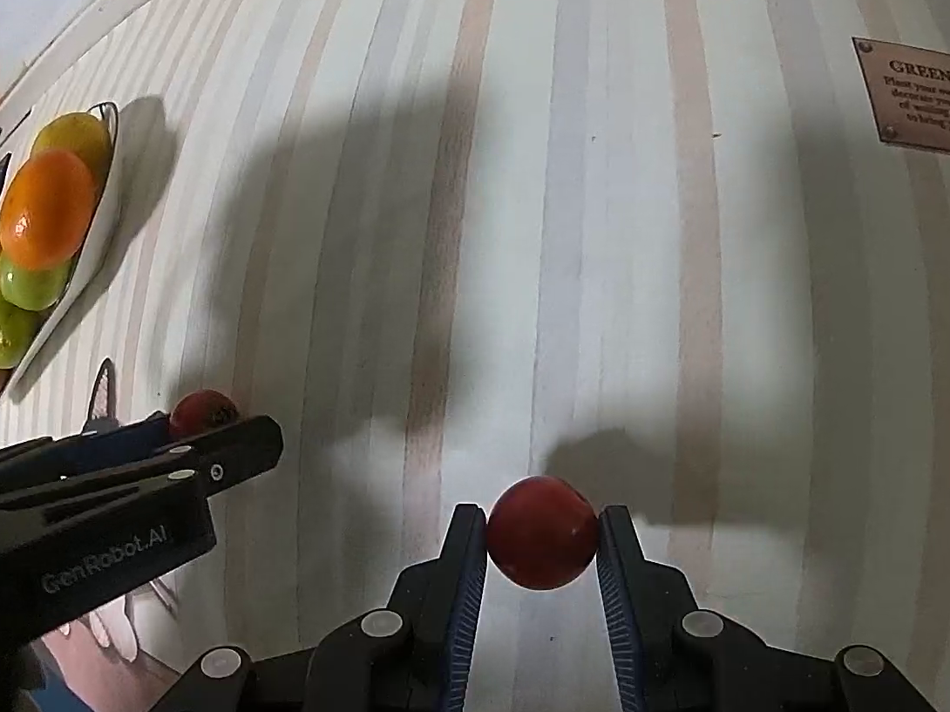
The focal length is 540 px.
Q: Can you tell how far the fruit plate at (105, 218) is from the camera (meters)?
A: That's 0.191 meters.
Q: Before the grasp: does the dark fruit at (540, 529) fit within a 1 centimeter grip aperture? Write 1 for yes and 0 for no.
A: 0
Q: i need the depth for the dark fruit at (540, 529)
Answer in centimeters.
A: Somewhere near 10.9 centimeters.
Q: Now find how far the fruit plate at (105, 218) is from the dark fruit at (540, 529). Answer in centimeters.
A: Estimated: 25.4 centimeters.
